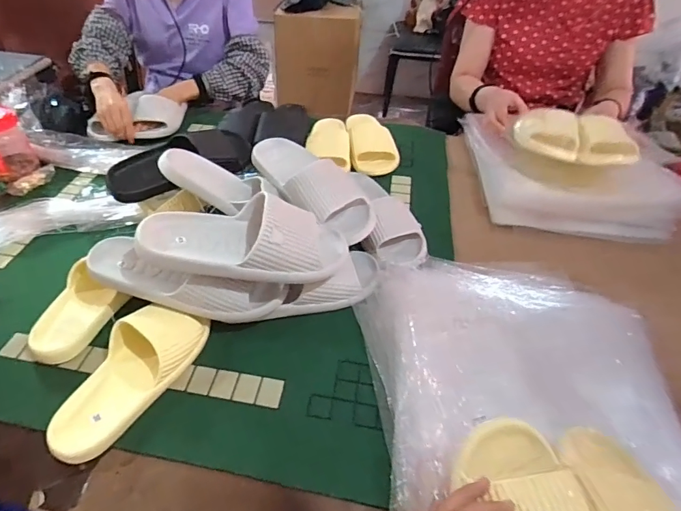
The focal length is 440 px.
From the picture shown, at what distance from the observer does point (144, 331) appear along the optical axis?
0.53m

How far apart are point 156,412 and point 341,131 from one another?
2.245ft

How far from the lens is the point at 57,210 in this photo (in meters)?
0.75

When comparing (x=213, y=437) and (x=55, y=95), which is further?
(x=55, y=95)

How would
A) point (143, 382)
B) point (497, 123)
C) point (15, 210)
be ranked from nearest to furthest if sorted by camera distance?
point (143, 382) → point (15, 210) → point (497, 123)

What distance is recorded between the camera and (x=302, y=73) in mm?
1841

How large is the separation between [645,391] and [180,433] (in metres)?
0.56

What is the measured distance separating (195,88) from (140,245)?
2.167ft

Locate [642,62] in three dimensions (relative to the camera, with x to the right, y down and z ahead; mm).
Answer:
(1233, -791, 1901)

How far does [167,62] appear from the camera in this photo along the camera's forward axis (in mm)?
1107

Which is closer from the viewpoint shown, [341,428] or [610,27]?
[341,428]

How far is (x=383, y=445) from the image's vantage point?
0.51m

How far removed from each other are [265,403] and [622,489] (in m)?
0.36

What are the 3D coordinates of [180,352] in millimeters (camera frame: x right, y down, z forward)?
(-207, 124, 543)

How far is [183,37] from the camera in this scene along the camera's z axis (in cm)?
106.7

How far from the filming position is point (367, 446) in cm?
50.7

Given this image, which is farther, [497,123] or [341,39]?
[341,39]

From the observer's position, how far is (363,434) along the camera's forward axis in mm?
516

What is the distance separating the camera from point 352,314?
624 millimetres

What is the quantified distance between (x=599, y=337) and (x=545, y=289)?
0.354 feet

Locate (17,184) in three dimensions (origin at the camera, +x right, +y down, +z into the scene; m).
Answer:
(-0.618, -0.135, 0.783)

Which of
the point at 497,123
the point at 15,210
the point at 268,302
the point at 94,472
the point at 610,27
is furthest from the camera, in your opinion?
the point at 610,27

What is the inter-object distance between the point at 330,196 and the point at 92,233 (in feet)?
1.39
